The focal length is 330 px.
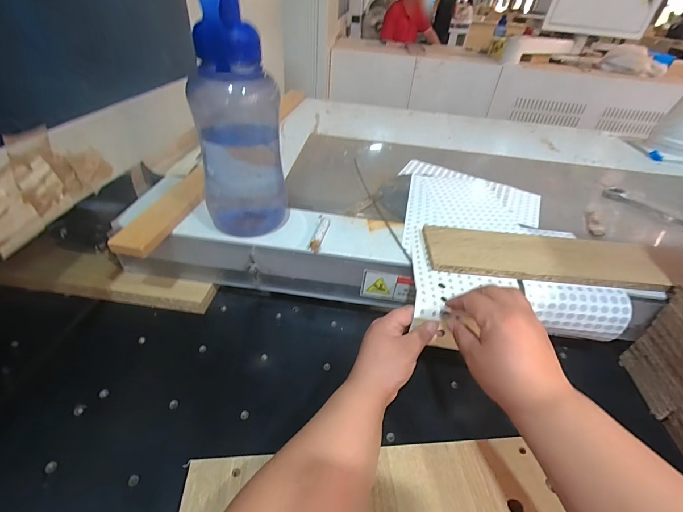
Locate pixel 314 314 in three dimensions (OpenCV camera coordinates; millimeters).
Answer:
(-41, 89, 502)

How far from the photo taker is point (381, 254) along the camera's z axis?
1.473 ft

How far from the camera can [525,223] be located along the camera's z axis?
21.27 inches

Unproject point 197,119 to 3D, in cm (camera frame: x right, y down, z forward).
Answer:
(-16.4, -15.5, 37.4)

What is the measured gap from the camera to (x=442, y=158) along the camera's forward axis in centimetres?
72.5

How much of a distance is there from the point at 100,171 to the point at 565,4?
8.768ft

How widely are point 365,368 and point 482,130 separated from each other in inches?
31.01

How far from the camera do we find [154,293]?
19.38 inches

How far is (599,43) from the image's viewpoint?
6.657 feet

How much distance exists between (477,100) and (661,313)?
6.219 feet

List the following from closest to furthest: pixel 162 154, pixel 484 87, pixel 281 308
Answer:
pixel 281 308
pixel 162 154
pixel 484 87

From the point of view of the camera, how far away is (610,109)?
191.2 centimetres

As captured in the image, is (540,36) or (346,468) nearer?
(346,468)

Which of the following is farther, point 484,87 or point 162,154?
point 484,87

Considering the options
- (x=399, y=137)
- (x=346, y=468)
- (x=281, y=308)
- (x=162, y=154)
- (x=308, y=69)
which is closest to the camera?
(x=346, y=468)

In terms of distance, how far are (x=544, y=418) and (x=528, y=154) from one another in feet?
2.281

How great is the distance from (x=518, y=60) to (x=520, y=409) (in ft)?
7.424

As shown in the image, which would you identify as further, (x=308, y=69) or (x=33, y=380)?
(x=308, y=69)

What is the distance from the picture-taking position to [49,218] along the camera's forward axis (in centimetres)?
37.9

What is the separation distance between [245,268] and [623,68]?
2.622 metres

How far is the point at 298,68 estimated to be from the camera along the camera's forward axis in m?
1.591

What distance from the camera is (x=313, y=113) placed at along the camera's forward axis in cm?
88.2

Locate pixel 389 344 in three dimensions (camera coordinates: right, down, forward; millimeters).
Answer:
(50, 92, 344)
